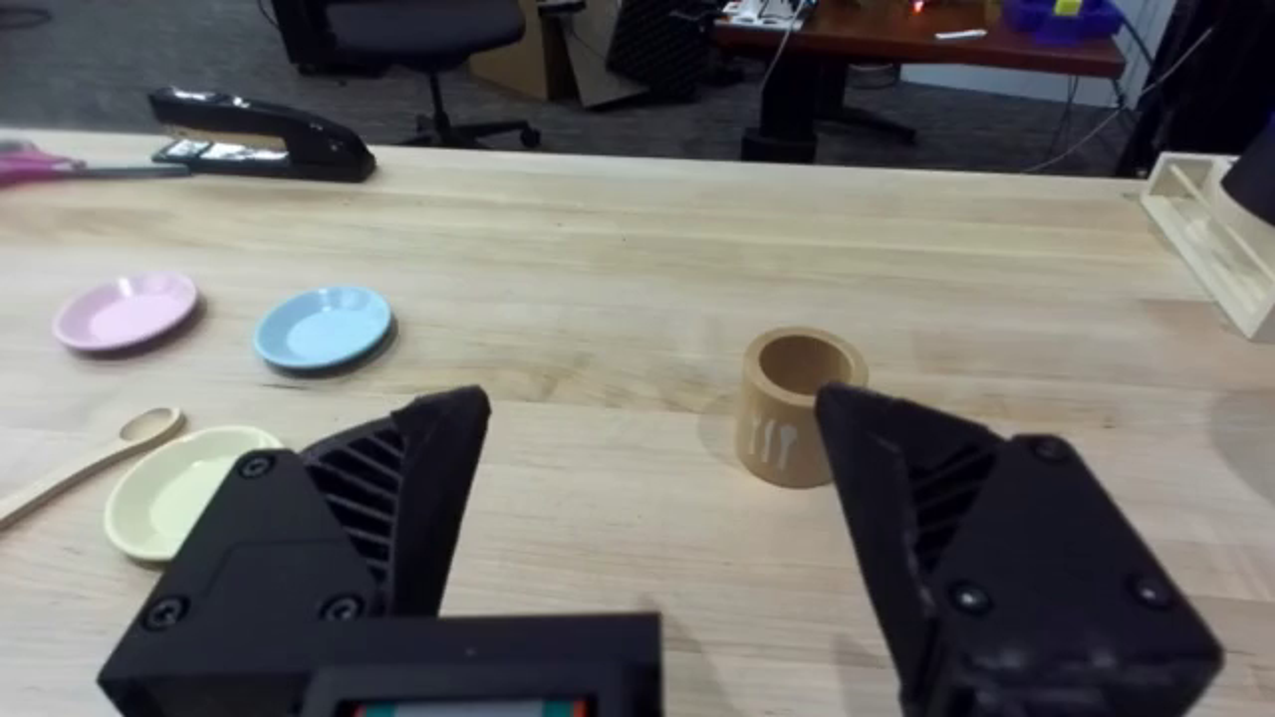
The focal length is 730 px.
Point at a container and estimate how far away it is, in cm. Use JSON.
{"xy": [799, 407], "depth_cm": 32.8}
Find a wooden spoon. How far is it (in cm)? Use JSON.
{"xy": [82, 469], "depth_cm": 36.2}
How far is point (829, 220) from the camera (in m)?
0.567
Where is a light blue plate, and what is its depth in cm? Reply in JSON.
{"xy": [321, 327], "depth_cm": 45.1}
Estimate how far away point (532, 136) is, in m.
2.633
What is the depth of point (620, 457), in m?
0.377
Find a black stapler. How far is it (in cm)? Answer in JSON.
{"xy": [261, 132], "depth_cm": 59.6}
